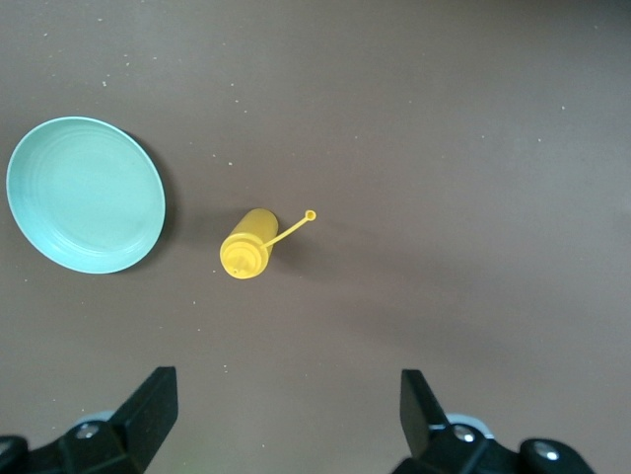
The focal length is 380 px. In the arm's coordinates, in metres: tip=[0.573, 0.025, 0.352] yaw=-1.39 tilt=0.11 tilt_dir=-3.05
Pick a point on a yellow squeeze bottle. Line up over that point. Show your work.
Yellow squeeze bottle: at (246, 249)
Where the gripper would land: (309, 224)
Gap right in the image ~ -0.057 m
Gap up in the image ~ 0.004 m
Image right, in the arm's axes = (cos(yaw), sin(yaw)) = (cos(-1.39), sin(-1.39)) = (0.180, -0.984)
Image up, in the arm's axes = (-sin(yaw), cos(yaw)) = (0.984, 0.180)
Move = gap right * image right + gap up * image up = -0.057 * (0.180, -0.984) + 0.004 * (0.984, 0.180) = (-0.006, 0.057) m
Target = tip + move = (0.573, 0.025) + (-0.006, 0.057) = (0.567, 0.082) m
Length of the move = sqrt((-0.006)**2 + 0.057**2) = 0.057 m
Already lined up (within 0.02 m)? 0.057 >= 0.02, so no
